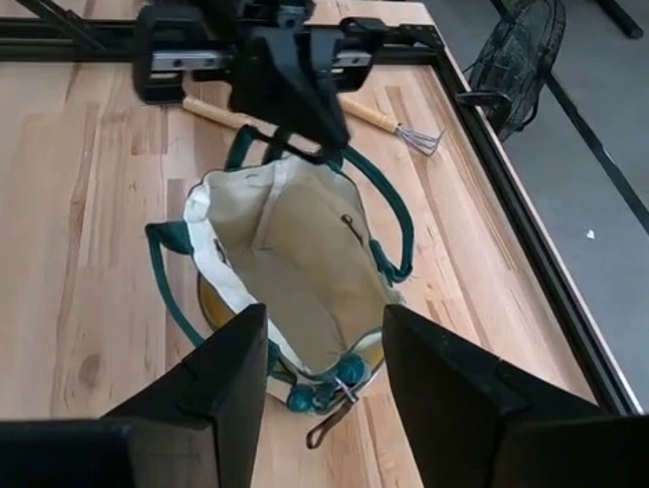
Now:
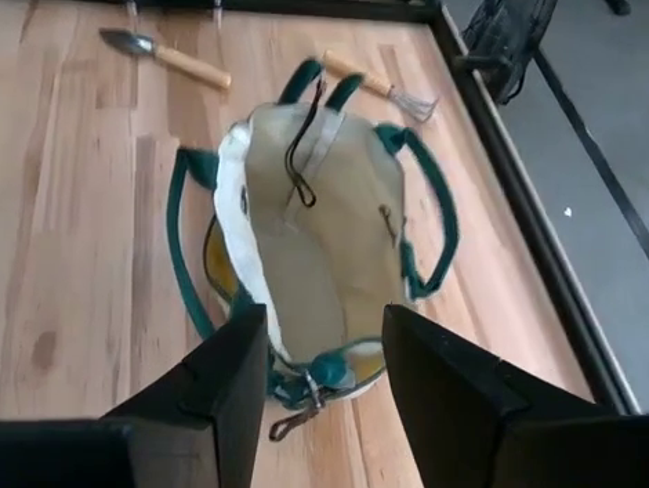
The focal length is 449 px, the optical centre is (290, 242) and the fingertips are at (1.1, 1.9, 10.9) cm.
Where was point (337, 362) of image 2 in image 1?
[356, 361]
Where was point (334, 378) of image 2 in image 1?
[357, 376]
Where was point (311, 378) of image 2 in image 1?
[340, 381]
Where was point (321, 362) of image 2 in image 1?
[345, 365]
